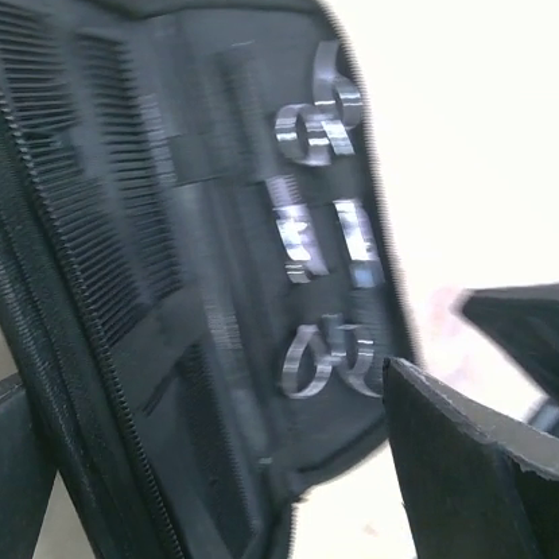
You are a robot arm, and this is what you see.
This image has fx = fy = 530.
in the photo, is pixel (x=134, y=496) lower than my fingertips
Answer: Yes.
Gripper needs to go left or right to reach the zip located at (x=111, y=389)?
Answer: Easy: left.
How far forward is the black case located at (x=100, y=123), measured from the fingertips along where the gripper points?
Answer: About 6 centimeters, forward only.
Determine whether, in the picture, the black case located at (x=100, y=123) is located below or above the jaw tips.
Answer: In the picture, the black case located at (x=100, y=123) is above the jaw tips.
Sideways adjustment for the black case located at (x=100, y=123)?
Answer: Looks like 4 centimeters left.
